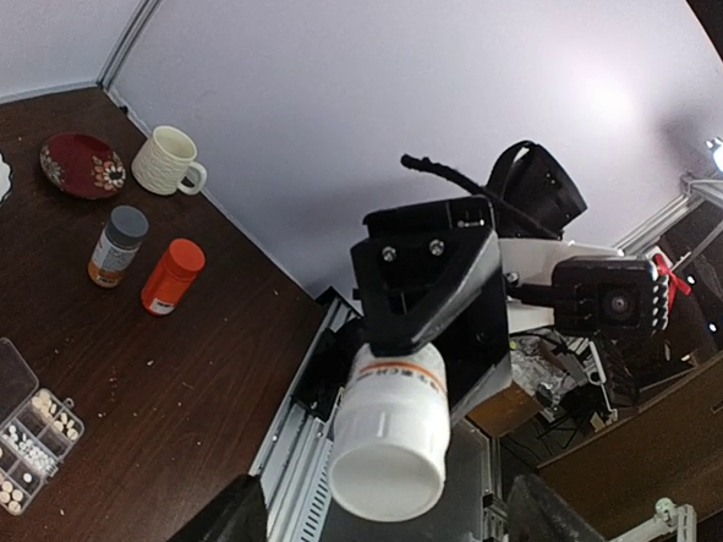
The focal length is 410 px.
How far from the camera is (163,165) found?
63.1cm

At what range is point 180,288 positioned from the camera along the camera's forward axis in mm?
502

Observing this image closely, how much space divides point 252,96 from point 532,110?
52.1 centimetres

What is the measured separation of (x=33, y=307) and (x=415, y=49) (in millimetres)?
694

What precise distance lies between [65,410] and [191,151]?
487mm

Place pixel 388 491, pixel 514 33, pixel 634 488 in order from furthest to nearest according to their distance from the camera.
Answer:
pixel 634 488
pixel 514 33
pixel 388 491

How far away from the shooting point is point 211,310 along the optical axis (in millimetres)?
607

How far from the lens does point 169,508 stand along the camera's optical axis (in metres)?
0.368

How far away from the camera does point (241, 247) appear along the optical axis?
758 mm

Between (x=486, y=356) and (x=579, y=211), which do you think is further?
(x=579, y=211)

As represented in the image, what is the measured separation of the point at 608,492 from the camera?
2140mm

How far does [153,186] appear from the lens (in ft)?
2.136

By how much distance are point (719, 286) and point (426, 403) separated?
16.143 feet

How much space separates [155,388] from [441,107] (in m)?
0.627

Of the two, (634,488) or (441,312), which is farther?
(634,488)

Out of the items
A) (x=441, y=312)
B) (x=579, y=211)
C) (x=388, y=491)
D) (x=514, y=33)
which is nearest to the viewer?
(x=388, y=491)

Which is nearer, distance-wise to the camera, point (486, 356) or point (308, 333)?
point (486, 356)

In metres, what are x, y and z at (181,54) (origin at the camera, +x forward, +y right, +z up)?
(0.720, -0.375, 0.447)

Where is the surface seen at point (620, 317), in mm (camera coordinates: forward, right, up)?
(153, 112, -19)

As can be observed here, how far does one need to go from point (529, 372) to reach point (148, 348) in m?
0.790

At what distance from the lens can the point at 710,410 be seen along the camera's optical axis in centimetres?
186.0

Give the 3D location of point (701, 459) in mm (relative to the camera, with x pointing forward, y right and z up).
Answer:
(1721, 2065, -1138)

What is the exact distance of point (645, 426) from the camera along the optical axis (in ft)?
7.329
